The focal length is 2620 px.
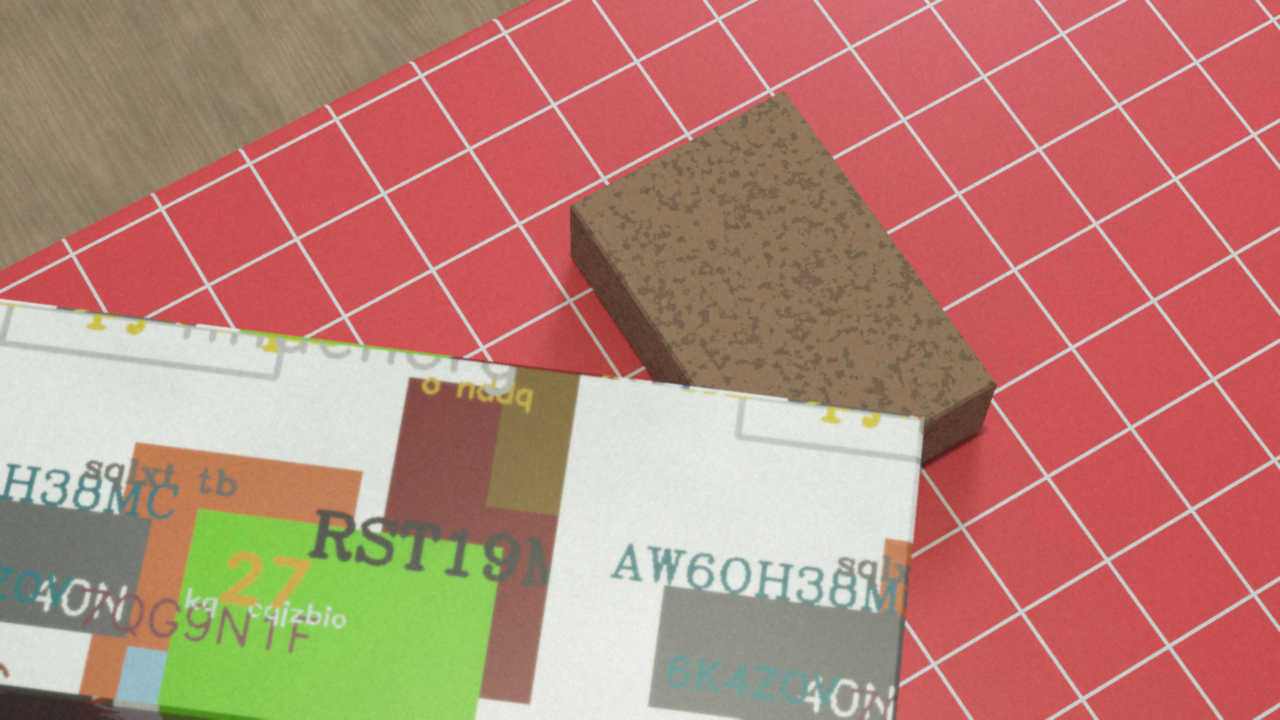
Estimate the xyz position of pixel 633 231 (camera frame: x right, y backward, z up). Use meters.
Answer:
(-0.002, -0.627, 0.031)

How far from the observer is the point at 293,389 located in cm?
39.7

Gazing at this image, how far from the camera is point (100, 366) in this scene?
1.305 ft

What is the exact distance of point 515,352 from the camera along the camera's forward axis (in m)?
0.65

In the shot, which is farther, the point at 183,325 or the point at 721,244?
the point at 721,244

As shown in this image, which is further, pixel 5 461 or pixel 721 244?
pixel 721 244

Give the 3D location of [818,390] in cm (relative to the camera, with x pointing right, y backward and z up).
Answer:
(4.2, -61.1, -0.7)

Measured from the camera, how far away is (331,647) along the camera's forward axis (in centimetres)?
38.0

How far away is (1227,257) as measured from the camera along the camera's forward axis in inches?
25.93

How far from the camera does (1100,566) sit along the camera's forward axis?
0.62 m

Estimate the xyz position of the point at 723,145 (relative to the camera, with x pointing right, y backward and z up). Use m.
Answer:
(0.020, -0.637, 0.052)

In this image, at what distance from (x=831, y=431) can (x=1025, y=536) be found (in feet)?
0.80

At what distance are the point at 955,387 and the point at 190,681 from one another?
0.900 ft

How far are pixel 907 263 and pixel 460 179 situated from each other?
11.8 centimetres

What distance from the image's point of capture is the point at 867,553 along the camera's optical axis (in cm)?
38.8

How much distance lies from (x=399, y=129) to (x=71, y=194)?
3.308 feet

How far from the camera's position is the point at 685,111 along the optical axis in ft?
2.21

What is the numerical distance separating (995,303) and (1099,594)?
7.9cm

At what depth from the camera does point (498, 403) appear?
0.40 m

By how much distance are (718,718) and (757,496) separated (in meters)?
0.04
